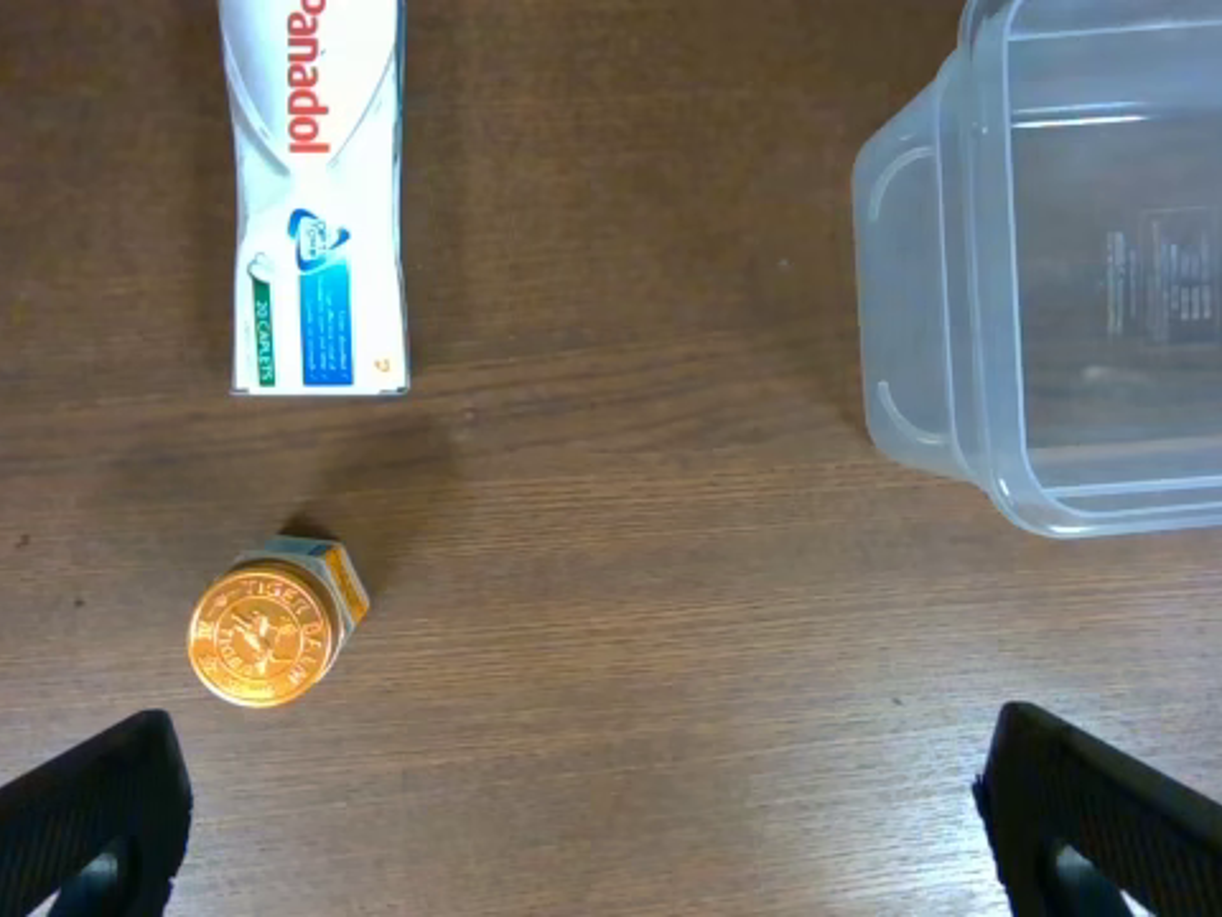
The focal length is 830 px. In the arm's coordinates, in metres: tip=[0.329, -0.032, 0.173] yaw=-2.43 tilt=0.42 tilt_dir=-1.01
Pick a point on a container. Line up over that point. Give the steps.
Container: at (1131, 189)
Spot straight below the gripper: (553, 539)
Offset right in the image ≈ 0.202 m
Offset up in the image ≈ 0.126 m
Image right, in the arm's axes = (cos(yaw), sin(yaw)) = (cos(-2.43), sin(-2.43)) = (-0.757, -0.653)
Image up, in the arm's axes = (-sin(yaw), cos(yaw)) = (0.653, -0.757)
Move = offset right × image right + offset up × image up = 0.202 × (-0.757, -0.653) + 0.126 × (0.653, -0.757) = (-0.071, -0.227) m
Goal = tip + move = (0.329, -0.032) + (-0.071, -0.227) = (0.258, -0.259) m
Length of the move = √((-0.071)² + (-0.227)²) = 0.238 m
Already lined up (within 0.02 m)? 0.238 ≥ 0.02, so no
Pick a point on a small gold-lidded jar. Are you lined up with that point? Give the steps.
Small gold-lidded jar: at (281, 610)
Spot straight below the gripper: (553, 539)
Offset right in the image ≈ -0.074 m
Offset up in the image ≈ -0.012 m
Image right, in the arm's axes = (cos(yaw), sin(yaw)) = (cos(-2.43), sin(-2.43)) = (-0.757, -0.653)
Image up, in the arm's axes = (-sin(yaw), cos(yaw)) = (0.653, -0.757)
Move = offset right × image right + offset up × image up = -0.074 × (-0.757, -0.653) + (-0.012) × (0.653, -0.757) = (0.048, 0.057) m
Goal = tip + move = (0.329, -0.032) + (0.048, 0.057) = (0.377, 0.025) m
Length of the move = √(0.048² + 0.057²) = 0.075 m
Lined up (within 0.02 m)? 0.075 ≥ 0.02, so no
